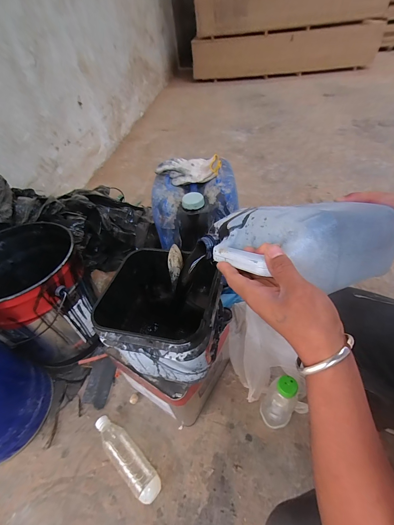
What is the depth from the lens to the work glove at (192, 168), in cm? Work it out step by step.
Opposite edges: (155, 173), (221, 166)
Real size across the view ≈ 21.2 cm
Size in pixels = sqrt((221 - 155)^2 + (173 - 166)^2) = 66 px
Focal length ≈ 250 px
Distance from the camera = focal length * real size / size in pixels = 250 * 21.2 / 66 = 80.3 cm
